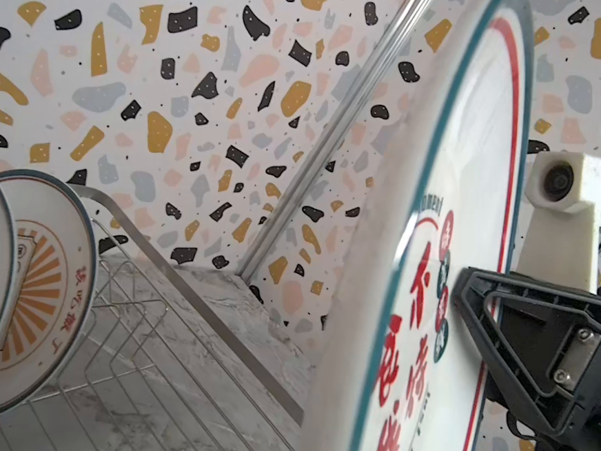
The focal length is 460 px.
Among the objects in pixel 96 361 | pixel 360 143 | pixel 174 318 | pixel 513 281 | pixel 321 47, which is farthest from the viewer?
pixel 360 143

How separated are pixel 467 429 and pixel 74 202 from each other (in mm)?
310

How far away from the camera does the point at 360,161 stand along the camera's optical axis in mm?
895

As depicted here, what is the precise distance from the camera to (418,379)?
0.571 ft

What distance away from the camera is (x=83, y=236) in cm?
34.9

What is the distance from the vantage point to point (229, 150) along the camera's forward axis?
2.533ft

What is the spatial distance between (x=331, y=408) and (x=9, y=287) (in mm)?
284

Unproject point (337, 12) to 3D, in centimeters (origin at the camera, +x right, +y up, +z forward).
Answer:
(5.8, 31.9, 76.5)

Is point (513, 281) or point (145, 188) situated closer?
point (513, 281)

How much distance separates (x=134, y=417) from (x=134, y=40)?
407 millimetres

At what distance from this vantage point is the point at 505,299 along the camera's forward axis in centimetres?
23.0

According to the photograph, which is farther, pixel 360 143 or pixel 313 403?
pixel 360 143

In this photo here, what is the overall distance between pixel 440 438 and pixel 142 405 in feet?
1.197

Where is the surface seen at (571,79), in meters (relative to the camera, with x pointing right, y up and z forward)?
(0.428, 0.213, 0.752)

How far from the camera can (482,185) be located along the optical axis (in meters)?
0.192

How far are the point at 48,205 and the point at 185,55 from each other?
1.071 ft

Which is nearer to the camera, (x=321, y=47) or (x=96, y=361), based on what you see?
(x=96, y=361)

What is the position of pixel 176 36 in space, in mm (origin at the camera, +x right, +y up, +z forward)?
(-161, 223, 600)

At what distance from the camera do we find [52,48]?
1.676 feet

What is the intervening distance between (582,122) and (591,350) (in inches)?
24.93

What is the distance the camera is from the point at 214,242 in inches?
34.45

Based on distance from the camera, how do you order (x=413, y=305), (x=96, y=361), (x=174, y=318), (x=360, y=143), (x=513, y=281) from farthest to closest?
(x=360, y=143), (x=174, y=318), (x=96, y=361), (x=513, y=281), (x=413, y=305)

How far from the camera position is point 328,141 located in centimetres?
91.0
